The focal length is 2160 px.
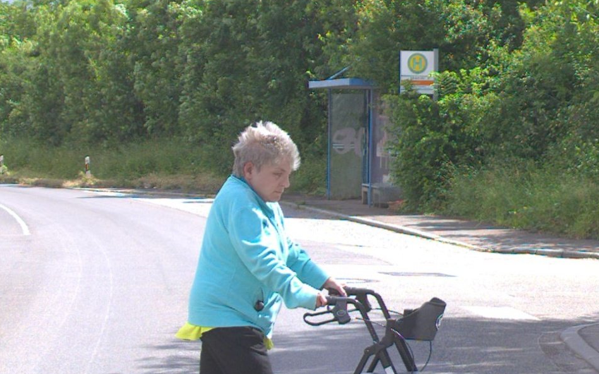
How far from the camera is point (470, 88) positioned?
45.5 metres

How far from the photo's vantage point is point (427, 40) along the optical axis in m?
46.1

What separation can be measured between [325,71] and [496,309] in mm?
42104

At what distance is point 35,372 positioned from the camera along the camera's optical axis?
14133mm

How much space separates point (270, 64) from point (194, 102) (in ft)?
49.1

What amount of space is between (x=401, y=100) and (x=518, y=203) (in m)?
6.75

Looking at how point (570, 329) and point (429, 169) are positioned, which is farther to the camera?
point (429, 169)

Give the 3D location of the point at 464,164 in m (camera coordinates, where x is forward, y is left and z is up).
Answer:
(44.86, -3.41, 0.46)

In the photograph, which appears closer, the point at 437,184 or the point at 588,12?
the point at 588,12

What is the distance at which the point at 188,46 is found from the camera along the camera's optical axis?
7715cm

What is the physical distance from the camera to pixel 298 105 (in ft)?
205

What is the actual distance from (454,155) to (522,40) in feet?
11.0

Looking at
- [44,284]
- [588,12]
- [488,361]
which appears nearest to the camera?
[488,361]

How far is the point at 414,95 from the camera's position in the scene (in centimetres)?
4702

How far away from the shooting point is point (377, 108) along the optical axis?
52473 mm

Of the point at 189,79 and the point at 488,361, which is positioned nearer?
the point at 488,361

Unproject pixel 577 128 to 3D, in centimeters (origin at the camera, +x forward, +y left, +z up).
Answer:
(4294, -552, 115)

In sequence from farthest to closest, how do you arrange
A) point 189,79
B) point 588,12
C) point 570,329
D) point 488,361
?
point 189,79, point 588,12, point 570,329, point 488,361

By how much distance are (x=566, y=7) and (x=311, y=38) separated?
1660 cm

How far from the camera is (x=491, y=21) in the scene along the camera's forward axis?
151ft

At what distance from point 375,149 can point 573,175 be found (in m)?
13.6

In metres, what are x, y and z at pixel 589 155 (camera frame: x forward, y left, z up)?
(41.46, -5.57, 0.59)

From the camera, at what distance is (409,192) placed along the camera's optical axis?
157 ft
